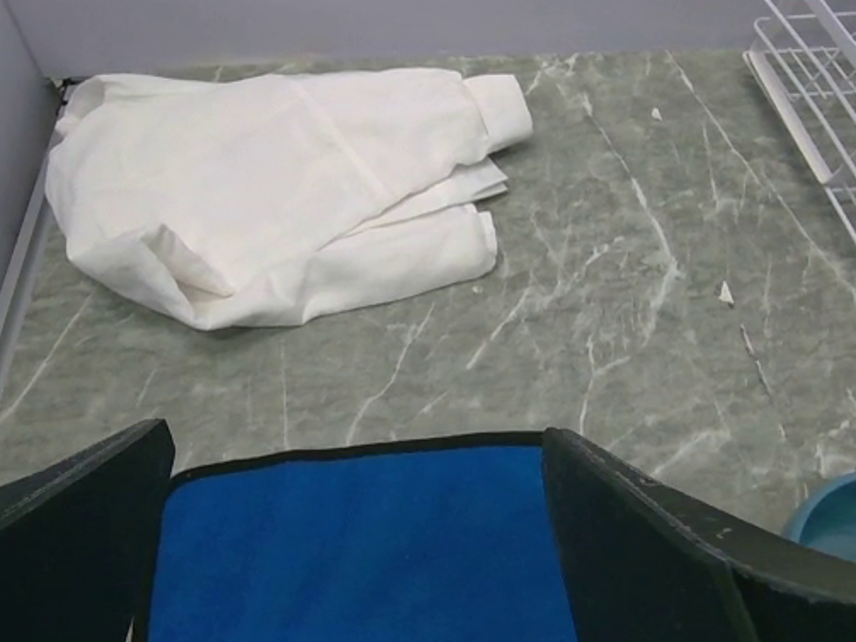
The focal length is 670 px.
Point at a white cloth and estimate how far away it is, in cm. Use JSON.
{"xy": [271, 198], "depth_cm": 50.1}
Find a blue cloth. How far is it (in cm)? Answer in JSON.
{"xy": [361, 610], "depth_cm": 36.0}
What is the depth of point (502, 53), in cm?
62.3
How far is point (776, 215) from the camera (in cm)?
51.0
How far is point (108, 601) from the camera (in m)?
0.116
